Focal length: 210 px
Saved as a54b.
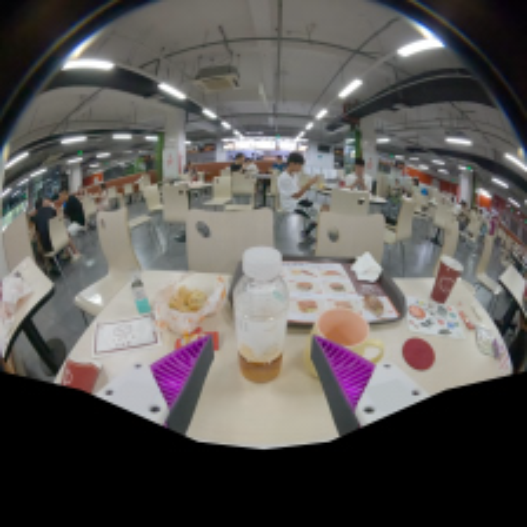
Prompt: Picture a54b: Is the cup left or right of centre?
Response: right

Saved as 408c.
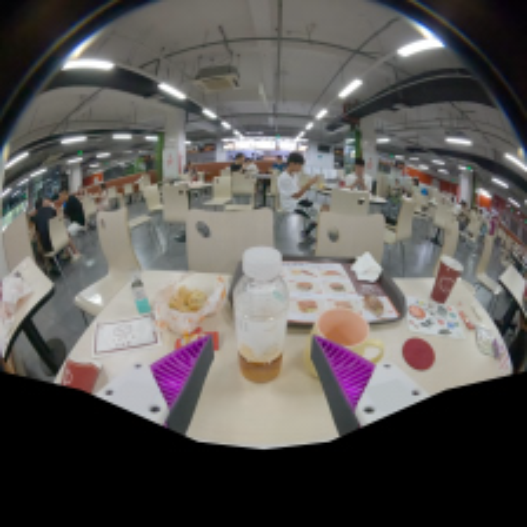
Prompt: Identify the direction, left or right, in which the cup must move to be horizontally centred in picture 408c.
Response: left

